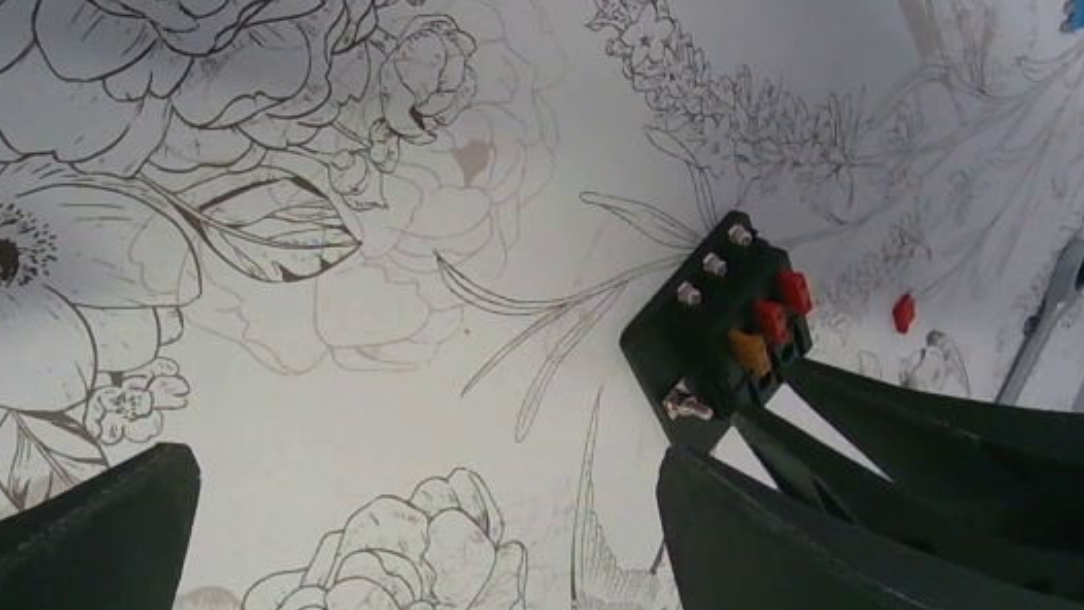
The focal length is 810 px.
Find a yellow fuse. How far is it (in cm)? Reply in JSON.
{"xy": [749, 349], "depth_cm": 28.5}
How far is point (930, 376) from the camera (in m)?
0.459
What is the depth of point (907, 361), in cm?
43.4
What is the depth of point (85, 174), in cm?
16.9
